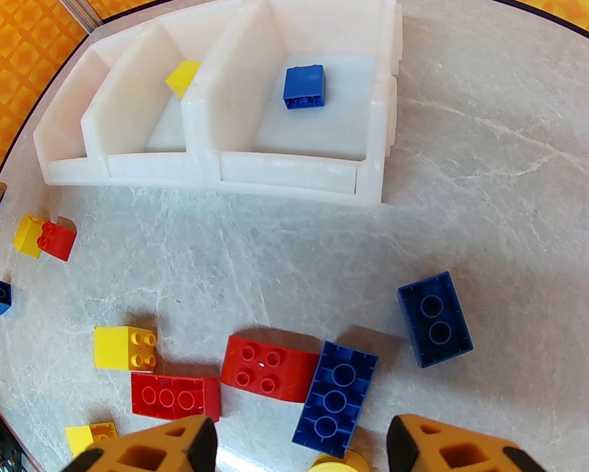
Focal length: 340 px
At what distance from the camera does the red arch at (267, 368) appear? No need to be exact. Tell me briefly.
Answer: Somewhere near 19 centimeters.
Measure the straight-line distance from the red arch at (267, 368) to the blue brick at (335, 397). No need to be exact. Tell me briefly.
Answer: It comes to 4 centimeters.
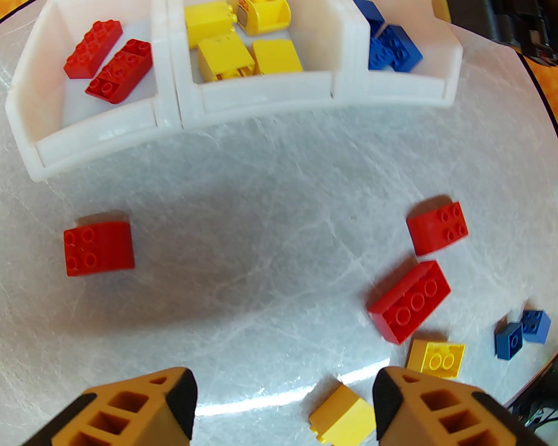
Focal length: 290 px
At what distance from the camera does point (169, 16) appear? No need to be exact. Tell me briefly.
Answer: Somewhere near 13 centimeters.
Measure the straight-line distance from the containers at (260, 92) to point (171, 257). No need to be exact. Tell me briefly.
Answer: It comes to 12 centimeters.
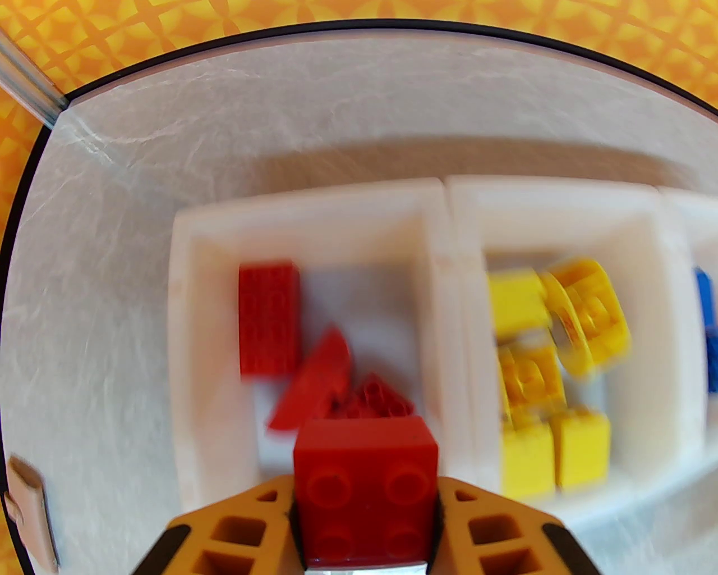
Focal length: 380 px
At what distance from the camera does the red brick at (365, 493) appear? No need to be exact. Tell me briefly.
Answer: Somewhere near 7 centimeters.
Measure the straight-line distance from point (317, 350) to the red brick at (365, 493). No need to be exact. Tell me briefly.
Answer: It comes to 11 centimeters.
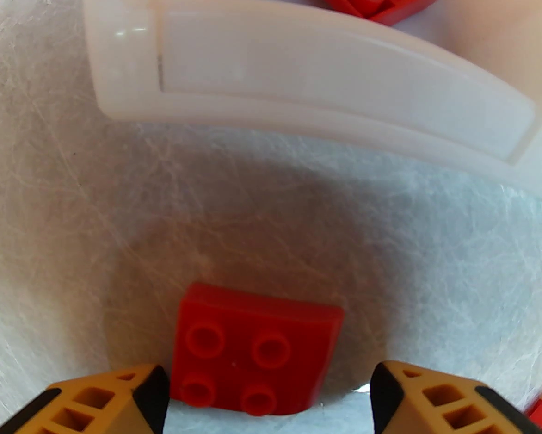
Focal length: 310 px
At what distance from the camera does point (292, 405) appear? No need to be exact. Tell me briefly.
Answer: Somewhere near 8 centimeters.
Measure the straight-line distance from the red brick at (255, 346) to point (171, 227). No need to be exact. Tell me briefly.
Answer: It comes to 4 centimeters.
